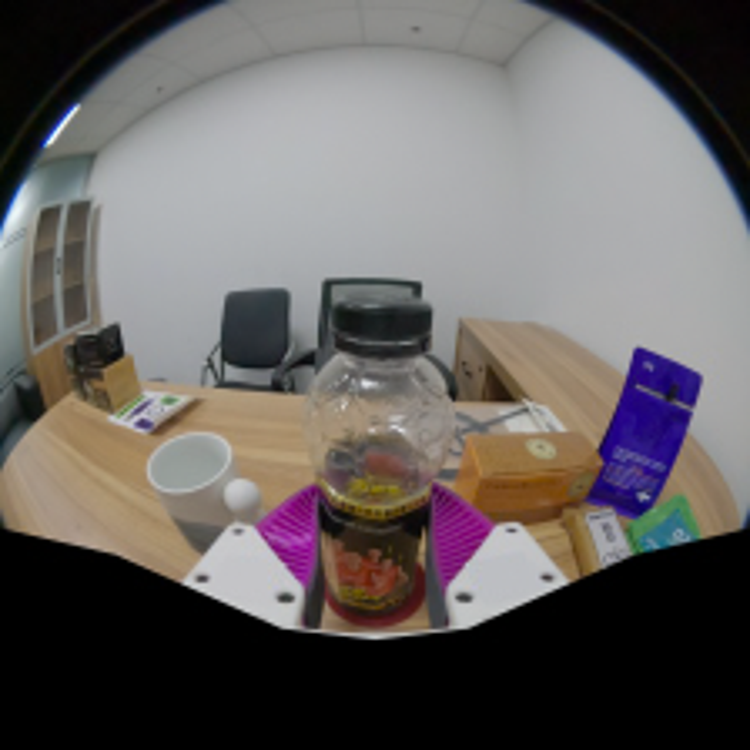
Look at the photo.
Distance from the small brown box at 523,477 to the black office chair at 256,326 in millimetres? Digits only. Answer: 1326
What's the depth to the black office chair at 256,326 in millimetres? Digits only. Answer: 1305
